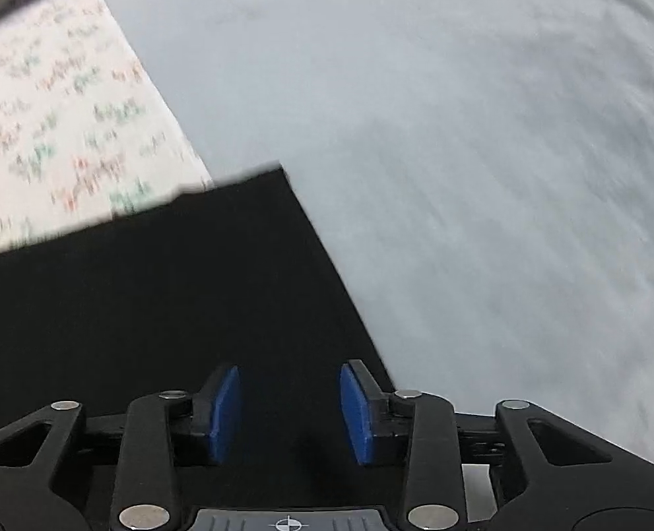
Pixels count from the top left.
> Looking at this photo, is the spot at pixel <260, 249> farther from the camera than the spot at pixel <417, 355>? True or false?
true
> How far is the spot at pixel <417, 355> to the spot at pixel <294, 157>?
Around 141 millimeters, point to point.
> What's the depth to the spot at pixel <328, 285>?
Looks like 228 millimeters.
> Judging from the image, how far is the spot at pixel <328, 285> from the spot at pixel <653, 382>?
About 157 millimeters.
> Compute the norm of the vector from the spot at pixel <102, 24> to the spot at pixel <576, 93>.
Roughly 457 millimeters.
